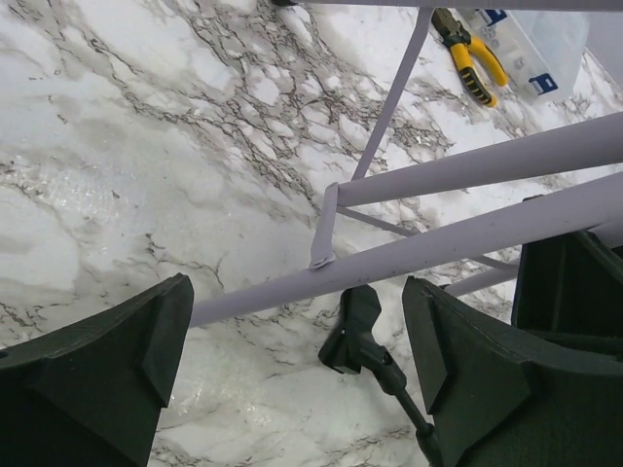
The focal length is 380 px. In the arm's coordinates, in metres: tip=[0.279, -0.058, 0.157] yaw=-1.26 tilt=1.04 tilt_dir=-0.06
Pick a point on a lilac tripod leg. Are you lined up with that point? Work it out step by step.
Lilac tripod leg: pixel (351, 271)
Where the gripper would land if lowered straight down: (262, 282)
Error right in the picture ≈ 0.026 m
Error up in the picture ≈ 0.005 m
Picture right, in the arm's axes = (cos(yaw), sin(yaw)) = (cos(-1.26), sin(-1.26)) = (0.306, -0.952)
Picture up, in the arm's axes = (-sin(yaw), cos(yaw)) = (0.952, 0.306)
Move = error right × picture right + error up × picture up = 0.026 × (0.306, -0.952) + 0.005 × (0.952, 0.306) = (0.013, -0.023) m
New position = tip + move = (0.279, -0.058) + (0.013, -0.023) = (0.292, -0.081) m
Length of the move = √(0.013² + (-0.023)²) = 0.026 m
Lined up (within 0.02 m)? 0.026 ≥ 0.02, so no
